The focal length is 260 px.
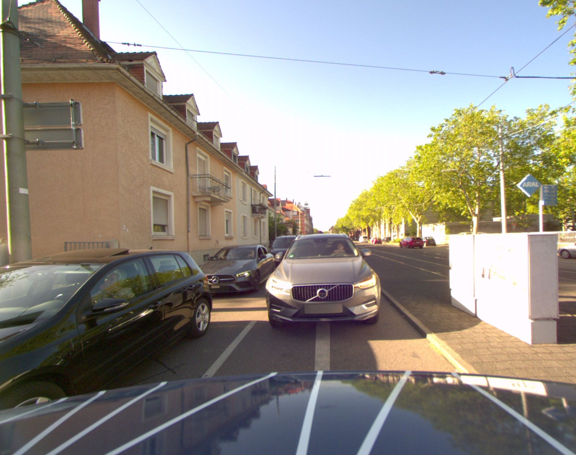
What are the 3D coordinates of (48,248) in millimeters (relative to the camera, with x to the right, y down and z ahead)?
(-8338, 772, 10407)

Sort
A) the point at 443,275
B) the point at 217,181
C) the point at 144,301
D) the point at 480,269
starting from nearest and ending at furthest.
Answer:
the point at 144,301, the point at 480,269, the point at 443,275, the point at 217,181

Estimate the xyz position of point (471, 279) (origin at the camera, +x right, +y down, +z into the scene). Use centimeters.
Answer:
(314, 89, 403)

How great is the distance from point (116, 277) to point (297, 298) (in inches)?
87.1

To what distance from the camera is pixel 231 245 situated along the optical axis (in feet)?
70.2

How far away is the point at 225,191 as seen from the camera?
1770 centimetres

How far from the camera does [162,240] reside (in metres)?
12.5

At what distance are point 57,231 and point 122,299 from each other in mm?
9314

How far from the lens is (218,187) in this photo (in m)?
16.7

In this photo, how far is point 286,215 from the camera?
65817 millimetres

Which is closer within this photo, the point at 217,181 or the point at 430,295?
the point at 430,295

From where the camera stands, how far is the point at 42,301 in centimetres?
362

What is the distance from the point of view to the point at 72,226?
10312mm

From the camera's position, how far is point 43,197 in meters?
10.4

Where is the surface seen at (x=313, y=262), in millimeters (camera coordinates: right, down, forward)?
(676, 871, 6373)

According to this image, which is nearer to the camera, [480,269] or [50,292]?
[50,292]

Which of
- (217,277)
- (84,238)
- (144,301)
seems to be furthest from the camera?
(84,238)

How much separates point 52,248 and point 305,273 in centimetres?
1033

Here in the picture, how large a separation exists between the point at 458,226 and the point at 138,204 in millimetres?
44972

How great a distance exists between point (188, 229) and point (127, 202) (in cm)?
422

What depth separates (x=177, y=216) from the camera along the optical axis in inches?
547

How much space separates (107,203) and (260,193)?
21.6 meters

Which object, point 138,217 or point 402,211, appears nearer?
point 138,217
